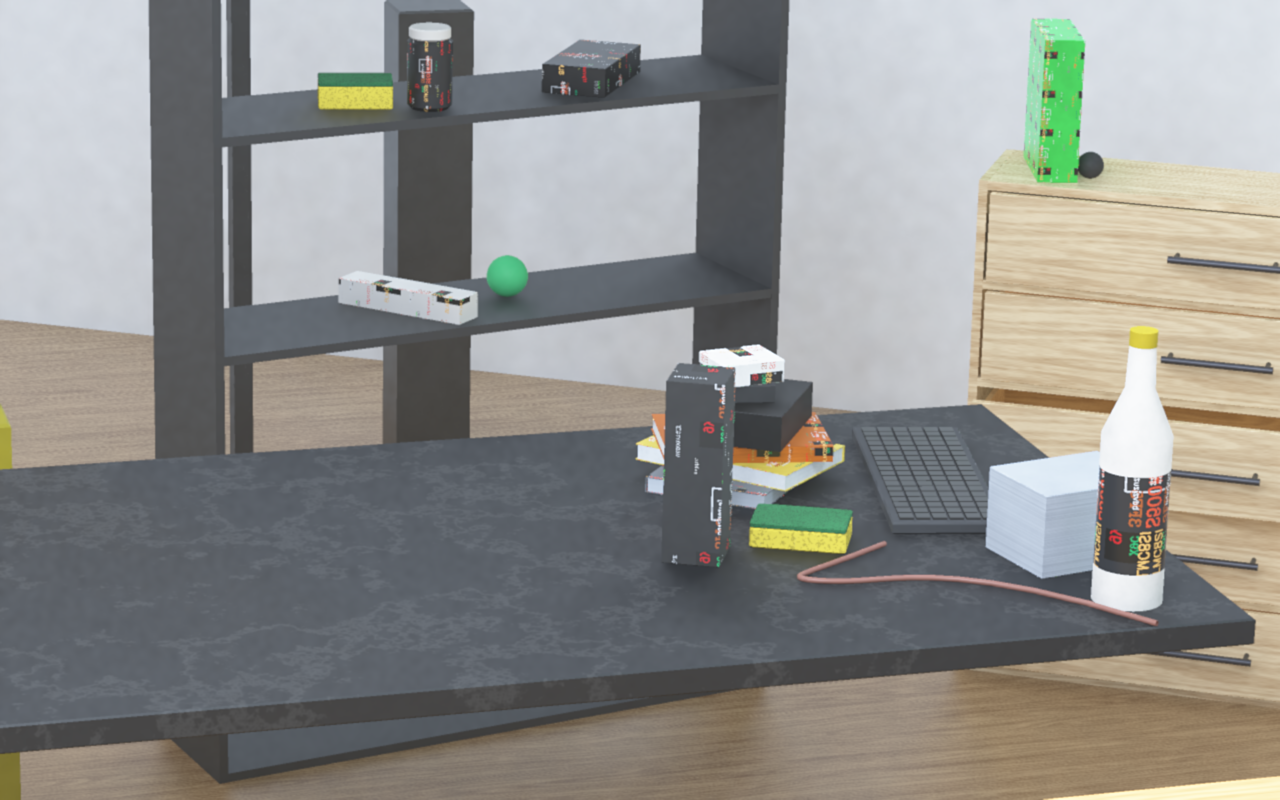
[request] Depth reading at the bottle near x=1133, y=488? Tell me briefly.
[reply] Close to 13 feet.
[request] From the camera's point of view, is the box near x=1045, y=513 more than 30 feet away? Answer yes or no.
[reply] no
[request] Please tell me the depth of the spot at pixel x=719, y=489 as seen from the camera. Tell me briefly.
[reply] 13 feet, roughly.
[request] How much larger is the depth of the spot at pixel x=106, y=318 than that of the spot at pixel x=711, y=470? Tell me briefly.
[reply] It's 11 feet deeper.
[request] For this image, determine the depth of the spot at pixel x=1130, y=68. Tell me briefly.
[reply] 22 feet, roughly.
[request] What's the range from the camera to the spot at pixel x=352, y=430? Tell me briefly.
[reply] 22 feet from the camera.
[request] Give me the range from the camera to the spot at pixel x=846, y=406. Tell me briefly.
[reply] The camera is 23 feet from the spot at pixel x=846, y=406.
